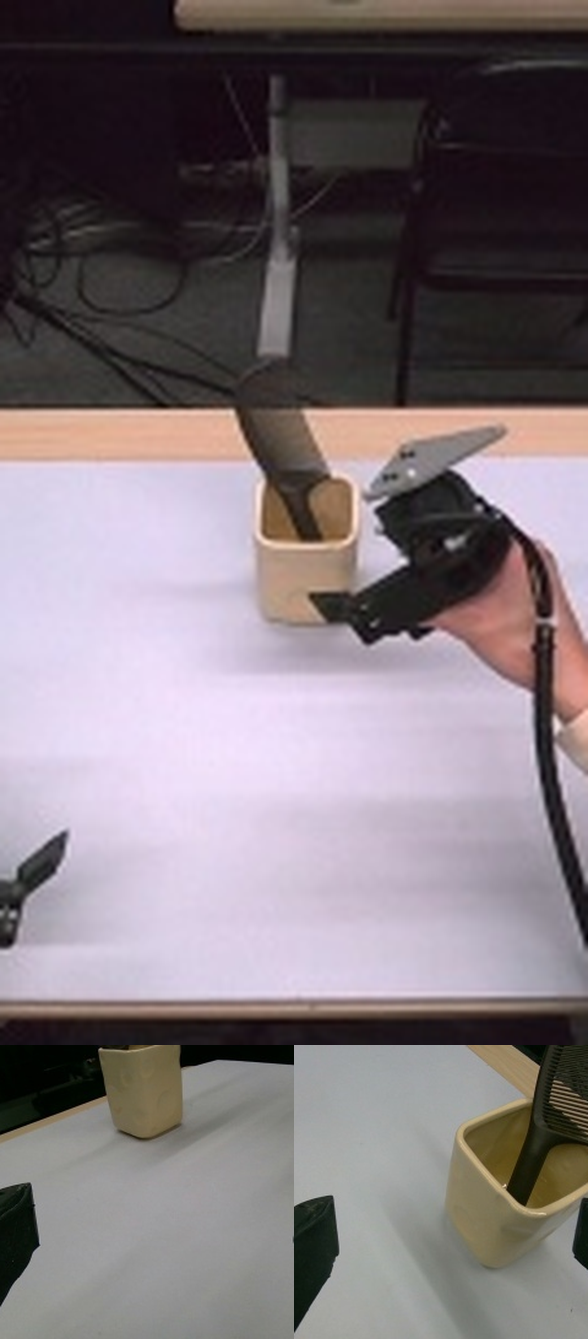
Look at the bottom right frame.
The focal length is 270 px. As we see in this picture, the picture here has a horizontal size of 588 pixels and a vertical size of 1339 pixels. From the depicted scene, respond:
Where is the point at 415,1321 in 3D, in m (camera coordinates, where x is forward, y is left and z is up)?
(0.213, 0.020, -0.104)

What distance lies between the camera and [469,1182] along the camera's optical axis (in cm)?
17.8

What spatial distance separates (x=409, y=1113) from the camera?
0.339 meters

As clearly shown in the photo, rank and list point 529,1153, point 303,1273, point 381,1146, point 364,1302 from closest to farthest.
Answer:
point 303,1273
point 529,1153
point 364,1302
point 381,1146

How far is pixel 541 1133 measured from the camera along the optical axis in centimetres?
18.2

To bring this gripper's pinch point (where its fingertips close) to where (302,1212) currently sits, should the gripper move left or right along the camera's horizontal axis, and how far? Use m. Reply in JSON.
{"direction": "left", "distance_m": 0.046}

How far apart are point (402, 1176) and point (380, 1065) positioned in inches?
8.08

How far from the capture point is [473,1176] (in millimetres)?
170

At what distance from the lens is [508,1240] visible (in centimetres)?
17.7

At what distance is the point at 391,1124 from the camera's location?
0.327 m

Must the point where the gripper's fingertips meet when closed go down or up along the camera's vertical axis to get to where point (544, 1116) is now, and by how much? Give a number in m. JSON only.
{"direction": "up", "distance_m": 0.057}

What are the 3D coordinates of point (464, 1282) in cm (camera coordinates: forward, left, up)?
(23.1, -2.1, -7.8)

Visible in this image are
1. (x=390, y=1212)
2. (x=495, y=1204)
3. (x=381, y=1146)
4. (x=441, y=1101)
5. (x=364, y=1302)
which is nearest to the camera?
(x=495, y=1204)

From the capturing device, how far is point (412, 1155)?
0.302 metres

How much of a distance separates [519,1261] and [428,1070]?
0.969 feet

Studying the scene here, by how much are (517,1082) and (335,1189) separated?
296 mm

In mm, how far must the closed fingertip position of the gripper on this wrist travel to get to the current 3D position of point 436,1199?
161

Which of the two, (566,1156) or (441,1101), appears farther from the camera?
(441,1101)

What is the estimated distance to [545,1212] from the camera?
147mm

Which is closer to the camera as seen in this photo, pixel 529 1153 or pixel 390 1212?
pixel 529 1153

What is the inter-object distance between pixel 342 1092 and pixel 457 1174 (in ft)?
0.822

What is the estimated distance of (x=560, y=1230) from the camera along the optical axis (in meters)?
0.262

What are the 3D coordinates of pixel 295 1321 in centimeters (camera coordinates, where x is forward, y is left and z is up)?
(6.4, 3.6, -3.2)

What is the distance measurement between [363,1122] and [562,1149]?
232mm

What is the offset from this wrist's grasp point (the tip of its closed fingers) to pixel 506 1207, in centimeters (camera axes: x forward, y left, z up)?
(4.0, -3.2, -0.2)

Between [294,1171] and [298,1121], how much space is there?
7.7 centimetres

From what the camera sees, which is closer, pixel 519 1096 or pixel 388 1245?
pixel 388 1245
